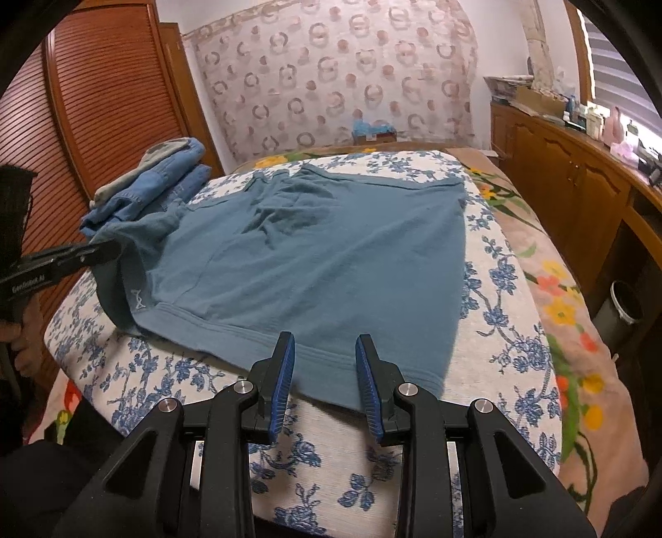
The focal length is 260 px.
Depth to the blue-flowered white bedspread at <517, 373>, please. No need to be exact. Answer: Roughly 108 millimetres.
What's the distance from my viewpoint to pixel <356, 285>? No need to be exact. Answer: 180 millimetres.
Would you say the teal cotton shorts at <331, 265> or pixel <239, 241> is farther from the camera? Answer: It would be pixel <239, 241>.
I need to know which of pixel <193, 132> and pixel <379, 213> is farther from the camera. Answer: pixel <193, 132>
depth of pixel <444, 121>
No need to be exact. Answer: Roughly 1587 millimetres from the viewpoint.
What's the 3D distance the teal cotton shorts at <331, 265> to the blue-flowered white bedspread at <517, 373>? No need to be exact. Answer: approx 154 millimetres
